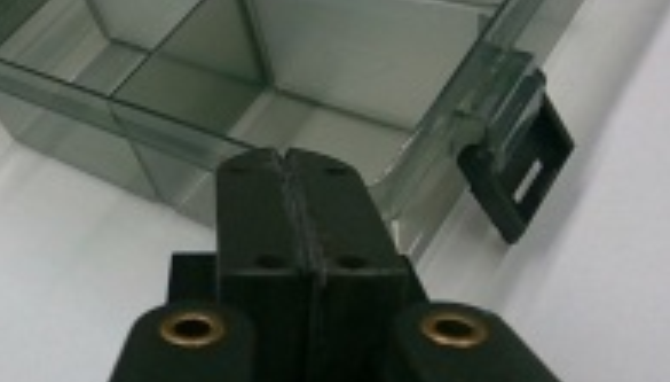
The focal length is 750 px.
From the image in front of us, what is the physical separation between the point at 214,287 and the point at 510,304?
0.271 feet

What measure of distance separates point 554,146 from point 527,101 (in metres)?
0.019

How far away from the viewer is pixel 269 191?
0.343 ft

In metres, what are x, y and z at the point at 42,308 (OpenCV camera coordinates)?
(-0.072, 0.029, 0.174)

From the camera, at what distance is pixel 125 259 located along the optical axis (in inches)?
7.09

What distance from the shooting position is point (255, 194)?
10.3 cm

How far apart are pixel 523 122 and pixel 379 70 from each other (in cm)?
3.9

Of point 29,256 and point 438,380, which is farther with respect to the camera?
point 29,256

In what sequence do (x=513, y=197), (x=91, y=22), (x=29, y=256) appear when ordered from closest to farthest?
(x=513, y=197)
(x=29, y=256)
(x=91, y=22)

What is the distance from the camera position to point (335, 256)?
8.7 cm

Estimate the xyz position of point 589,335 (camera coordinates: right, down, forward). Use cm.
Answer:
(4.9, 2.9, 15.2)

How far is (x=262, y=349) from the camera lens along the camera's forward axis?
85 millimetres

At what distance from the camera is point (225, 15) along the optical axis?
0.589 ft

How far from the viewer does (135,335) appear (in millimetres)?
74

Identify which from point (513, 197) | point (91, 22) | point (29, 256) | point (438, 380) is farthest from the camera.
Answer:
point (91, 22)

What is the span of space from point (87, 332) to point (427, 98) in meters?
0.096

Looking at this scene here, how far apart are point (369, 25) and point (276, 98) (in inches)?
1.67

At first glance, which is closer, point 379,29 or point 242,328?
point 242,328

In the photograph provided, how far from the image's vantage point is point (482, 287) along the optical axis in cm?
16.2

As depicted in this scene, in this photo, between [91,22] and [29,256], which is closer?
[29,256]

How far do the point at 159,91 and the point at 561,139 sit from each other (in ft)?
0.290

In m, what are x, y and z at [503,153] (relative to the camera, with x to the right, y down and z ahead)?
(0.032, -0.007, 0.153)

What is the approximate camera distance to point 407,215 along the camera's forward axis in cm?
14.7
